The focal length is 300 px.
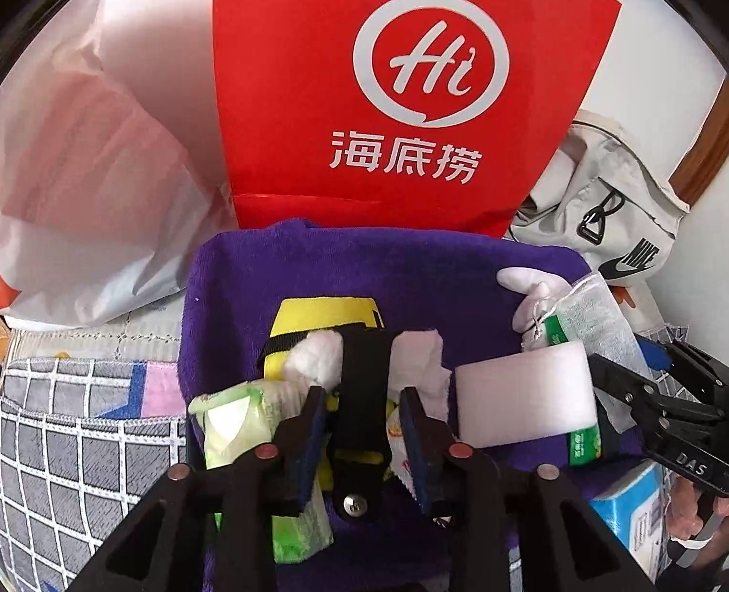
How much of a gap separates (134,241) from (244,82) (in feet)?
0.351

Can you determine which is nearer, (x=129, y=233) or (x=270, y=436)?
(x=270, y=436)

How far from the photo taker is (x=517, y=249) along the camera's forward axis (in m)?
0.226

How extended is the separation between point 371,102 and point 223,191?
0.128 metres

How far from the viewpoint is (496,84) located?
4.81 inches

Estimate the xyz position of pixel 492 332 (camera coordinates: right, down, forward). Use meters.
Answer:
(0.099, 0.026, 0.212)

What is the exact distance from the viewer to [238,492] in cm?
5.6

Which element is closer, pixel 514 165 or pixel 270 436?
pixel 270 436

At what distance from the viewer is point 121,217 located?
0.115 meters

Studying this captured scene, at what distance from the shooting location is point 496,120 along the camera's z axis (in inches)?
5.66

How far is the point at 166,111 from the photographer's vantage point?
0.135 m

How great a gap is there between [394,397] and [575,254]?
24.1 cm

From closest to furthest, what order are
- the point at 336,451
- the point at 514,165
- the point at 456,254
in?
1. the point at 336,451
2. the point at 514,165
3. the point at 456,254

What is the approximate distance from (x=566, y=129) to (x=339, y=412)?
22.9 cm

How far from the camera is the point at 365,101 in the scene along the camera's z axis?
133 mm

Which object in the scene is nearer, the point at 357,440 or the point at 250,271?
the point at 357,440

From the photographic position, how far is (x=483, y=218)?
216 millimetres

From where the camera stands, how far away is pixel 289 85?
12.0 centimetres

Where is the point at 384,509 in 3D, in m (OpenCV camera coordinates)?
(0.011, 0.115, 0.129)

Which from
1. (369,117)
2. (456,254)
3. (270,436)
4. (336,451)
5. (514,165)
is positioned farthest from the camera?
(456,254)

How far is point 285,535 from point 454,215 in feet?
0.719

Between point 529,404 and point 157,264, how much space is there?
24.3cm

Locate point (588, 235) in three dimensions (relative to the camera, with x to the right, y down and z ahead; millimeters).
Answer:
(221, -66, 227)
